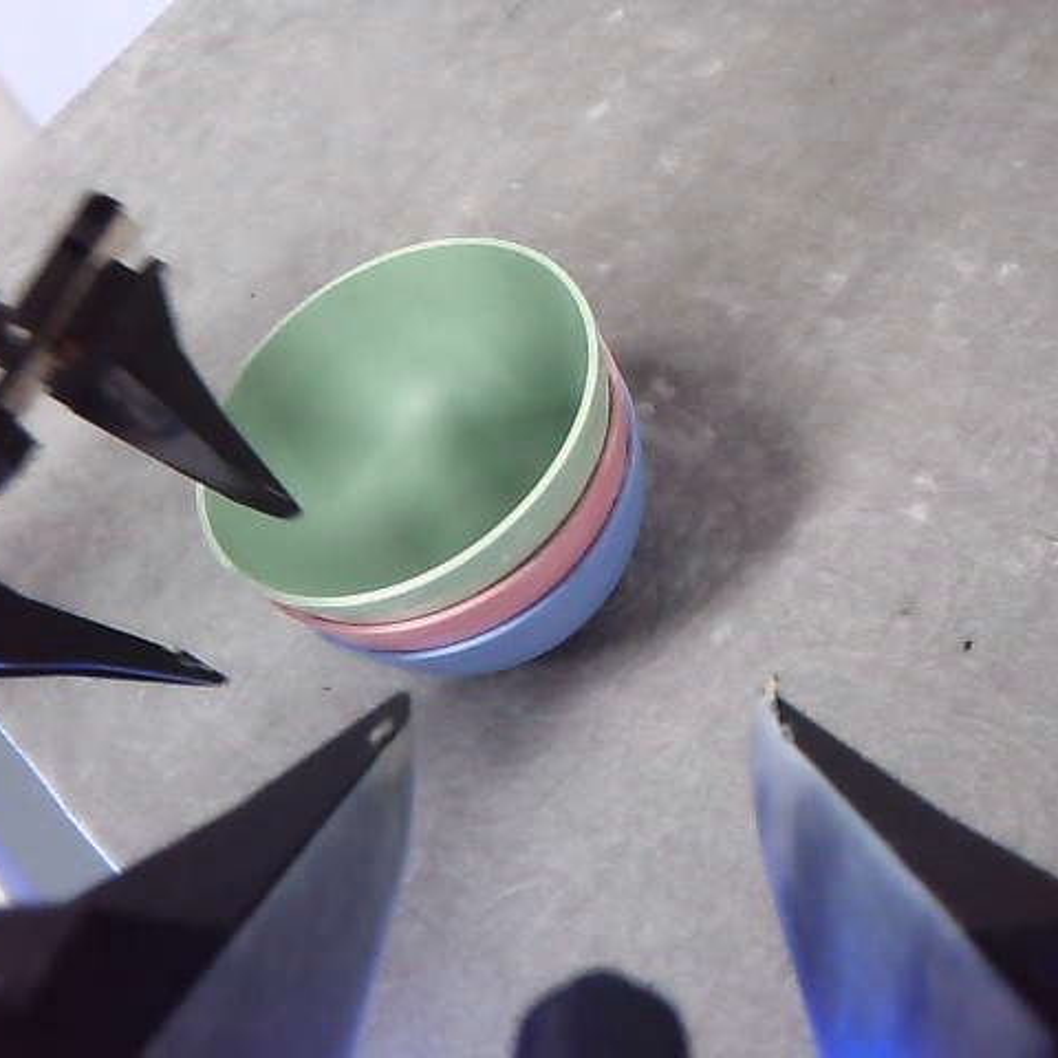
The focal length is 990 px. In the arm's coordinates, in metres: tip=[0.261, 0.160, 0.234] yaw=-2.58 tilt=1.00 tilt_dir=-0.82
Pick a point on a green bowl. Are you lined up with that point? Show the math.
Green bowl: pixel (417, 422)
Going straight down, the gripper lands at: (776, 998)
Gap right in the picture: about -0.119 m
Gap up in the picture: about 0.212 m
Picture right, in the arm's axes = (cos(yaw), sin(yaw)) = (cos(-2.58), sin(-2.58)) = (-0.846, -0.533)
Picture up, in the arm's axes = (-sin(yaw), cos(yaw)) = (0.533, -0.846)
Move = gap right * picture right + gap up * picture up = -0.119 * (-0.846, -0.533) + 0.212 * (0.533, -0.846) = (0.214, -0.116) m
New position = tip + move = (0.261, 0.160) + (0.214, -0.116) = (0.475, 0.044) m
Length of the move = sqrt(0.214^2 + (-0.116)^2) = 0.243 m
Lined up (within 0.02 m)? 0.243 >= 0.02, so no
